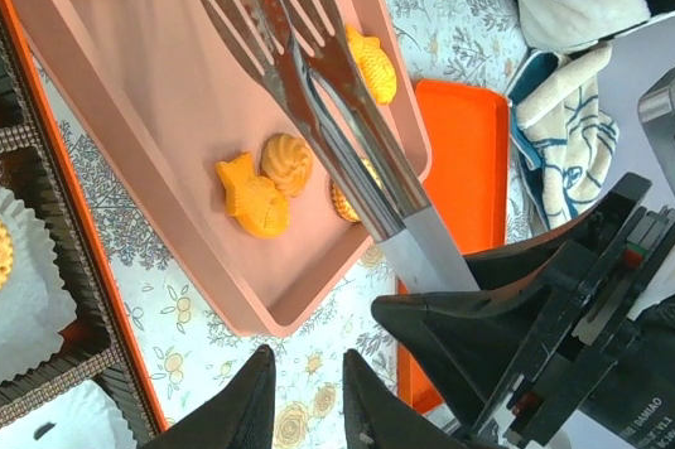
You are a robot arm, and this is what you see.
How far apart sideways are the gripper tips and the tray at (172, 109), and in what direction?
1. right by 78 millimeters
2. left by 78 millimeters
2
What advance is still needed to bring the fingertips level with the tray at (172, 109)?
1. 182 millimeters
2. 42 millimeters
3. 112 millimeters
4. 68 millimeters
1
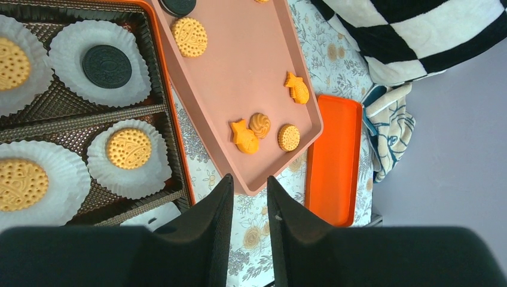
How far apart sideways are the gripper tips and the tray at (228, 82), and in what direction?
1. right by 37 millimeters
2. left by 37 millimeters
2
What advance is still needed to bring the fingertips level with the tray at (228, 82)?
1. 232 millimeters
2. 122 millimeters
1
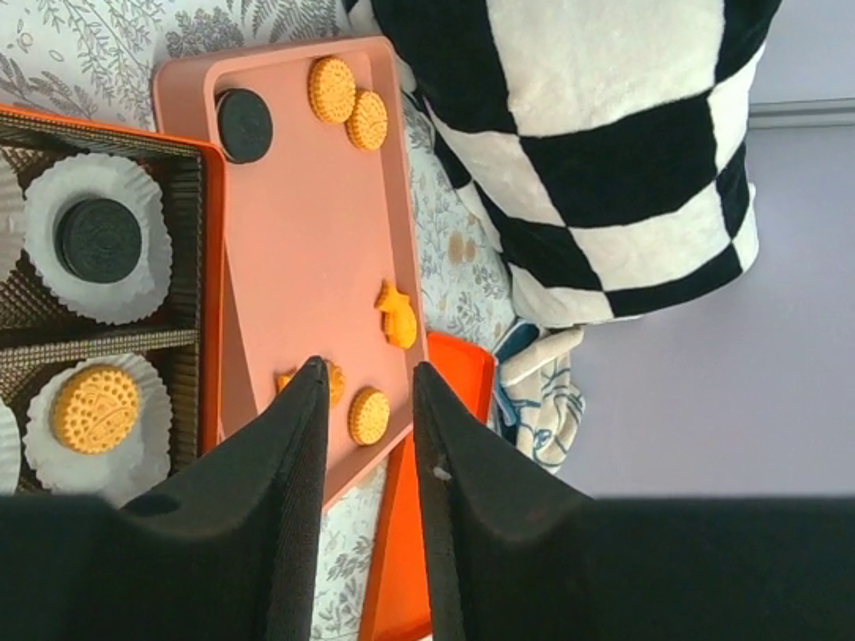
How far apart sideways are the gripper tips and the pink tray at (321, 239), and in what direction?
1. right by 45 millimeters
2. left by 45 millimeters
2
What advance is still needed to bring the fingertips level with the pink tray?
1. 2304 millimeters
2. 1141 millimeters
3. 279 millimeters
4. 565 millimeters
3
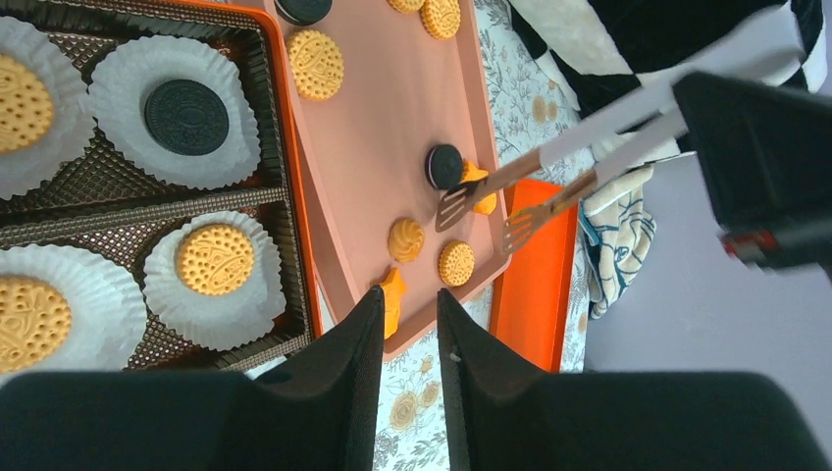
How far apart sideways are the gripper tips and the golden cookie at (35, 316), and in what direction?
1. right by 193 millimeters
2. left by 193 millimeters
2
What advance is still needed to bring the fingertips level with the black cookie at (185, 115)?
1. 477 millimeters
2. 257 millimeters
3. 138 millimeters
3
